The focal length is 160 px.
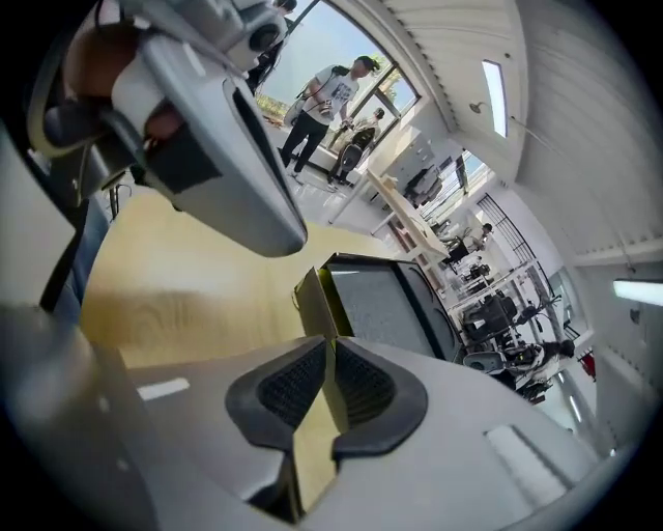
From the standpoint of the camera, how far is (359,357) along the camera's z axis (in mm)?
81

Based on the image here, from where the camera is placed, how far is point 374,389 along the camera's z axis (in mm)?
67

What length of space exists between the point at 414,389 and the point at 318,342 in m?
0.065

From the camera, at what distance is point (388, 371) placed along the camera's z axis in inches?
2.49

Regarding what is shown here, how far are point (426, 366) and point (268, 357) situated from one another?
0.266 feet

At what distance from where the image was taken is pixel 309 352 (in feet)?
0.285

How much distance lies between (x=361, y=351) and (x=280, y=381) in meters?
0.048

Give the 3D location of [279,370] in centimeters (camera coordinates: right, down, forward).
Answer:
(-2.5, 5.3, 6.4)

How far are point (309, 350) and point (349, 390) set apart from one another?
4.0cm

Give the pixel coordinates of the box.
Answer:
(377, 301)

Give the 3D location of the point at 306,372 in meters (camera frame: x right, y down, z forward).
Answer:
(-0.016, 0.070, 0.085)

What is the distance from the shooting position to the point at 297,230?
0.081m

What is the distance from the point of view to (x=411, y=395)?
4.5cm

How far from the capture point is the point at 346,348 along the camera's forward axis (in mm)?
92

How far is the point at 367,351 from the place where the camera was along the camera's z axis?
8.4 cm
